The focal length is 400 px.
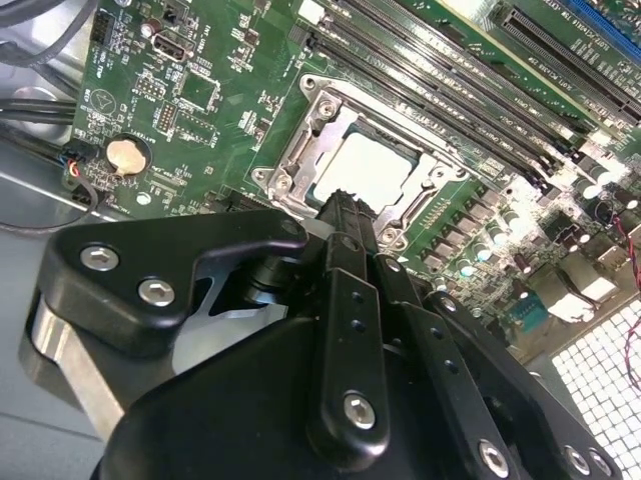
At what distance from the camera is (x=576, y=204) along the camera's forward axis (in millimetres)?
226

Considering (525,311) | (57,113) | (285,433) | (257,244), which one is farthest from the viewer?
(525,311)

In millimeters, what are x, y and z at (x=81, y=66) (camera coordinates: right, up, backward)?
(-120, 87, -199)

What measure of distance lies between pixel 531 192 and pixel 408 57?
0.11 meters

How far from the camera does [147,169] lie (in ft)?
0.71

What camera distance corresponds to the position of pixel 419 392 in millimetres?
80

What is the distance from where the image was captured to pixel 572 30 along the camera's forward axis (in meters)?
0.17

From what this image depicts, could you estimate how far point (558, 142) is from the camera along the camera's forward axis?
0.20 meters

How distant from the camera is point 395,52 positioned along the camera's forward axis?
0.586 ft

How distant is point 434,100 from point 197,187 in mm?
133

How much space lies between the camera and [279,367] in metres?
0.07

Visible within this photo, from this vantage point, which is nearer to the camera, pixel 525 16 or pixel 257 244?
pixel 257 244

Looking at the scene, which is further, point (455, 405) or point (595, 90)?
point (595, 90)

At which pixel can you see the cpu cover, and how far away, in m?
(300, 150), 0.202 m

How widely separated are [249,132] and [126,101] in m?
0.06

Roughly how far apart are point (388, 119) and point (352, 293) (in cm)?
12.9

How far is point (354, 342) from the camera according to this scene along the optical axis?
0.08 metres

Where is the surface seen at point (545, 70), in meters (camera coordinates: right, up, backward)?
(0.105, 0.078, -0.183)
